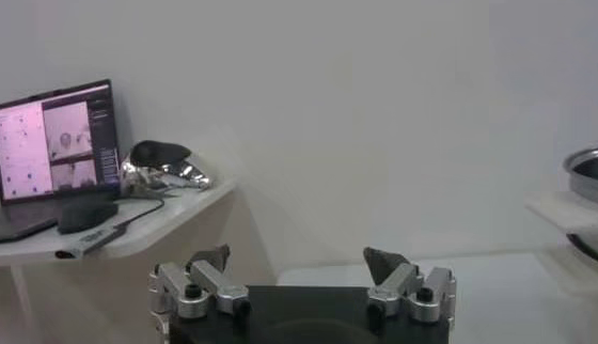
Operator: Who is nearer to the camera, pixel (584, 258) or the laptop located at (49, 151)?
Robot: The nearer one is pixel (584, 258).
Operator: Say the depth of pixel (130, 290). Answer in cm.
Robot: 82.9 cm, roughly.
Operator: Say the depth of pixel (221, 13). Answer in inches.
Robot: Pixel (221, 13) sits about 26.8 in away.
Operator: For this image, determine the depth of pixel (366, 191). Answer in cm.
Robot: Maybe 69.7 cm.
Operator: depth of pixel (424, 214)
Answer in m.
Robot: 0.687 m, roughly.
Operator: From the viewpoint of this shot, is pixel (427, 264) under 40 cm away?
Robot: no
